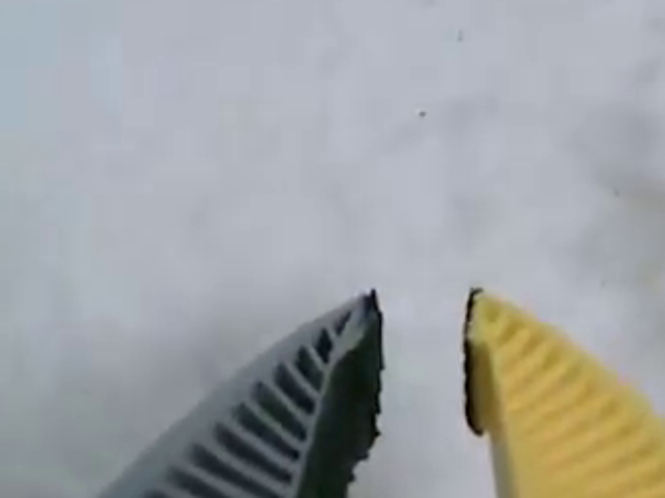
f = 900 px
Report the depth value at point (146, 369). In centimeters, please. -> From where the picture was taken, point (146, 369) is about 16.7 centimeters away.
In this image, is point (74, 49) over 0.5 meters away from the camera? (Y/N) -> N
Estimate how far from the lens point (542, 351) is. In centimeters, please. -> Point (542, 351) lies at roughly 11.4 centimeters from the camera.
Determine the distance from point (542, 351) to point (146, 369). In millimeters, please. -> A straight line from point (542, 351) to point (146, 369) would be 79 millimeters long.
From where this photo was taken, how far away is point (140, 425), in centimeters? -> The depth of point (140, 425) is 16.1 centimeters.
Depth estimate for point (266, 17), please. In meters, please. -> Looking through the camera, point (266, 17) is about 0.205 meters away.
